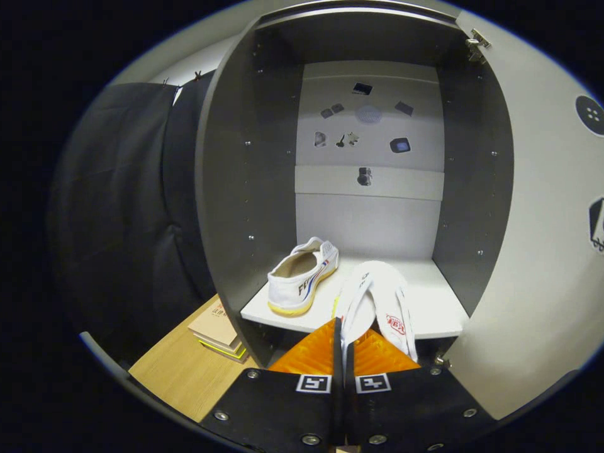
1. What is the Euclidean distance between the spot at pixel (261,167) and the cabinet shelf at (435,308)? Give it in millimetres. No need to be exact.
Somewhere around 386mm.
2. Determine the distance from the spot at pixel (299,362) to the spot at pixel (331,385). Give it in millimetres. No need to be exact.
Roughly 28mm.
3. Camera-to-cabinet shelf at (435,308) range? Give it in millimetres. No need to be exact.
Somewhere near 242mm.
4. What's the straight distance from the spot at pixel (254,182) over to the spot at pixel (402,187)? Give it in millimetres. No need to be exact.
Around 311mm.
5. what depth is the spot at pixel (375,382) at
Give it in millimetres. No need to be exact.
It's 54mm away.
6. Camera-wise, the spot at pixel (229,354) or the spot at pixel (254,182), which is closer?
I'd say the spot at pixel (254,182).
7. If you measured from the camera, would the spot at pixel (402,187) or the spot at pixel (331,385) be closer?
the spot at pixel (331,385)
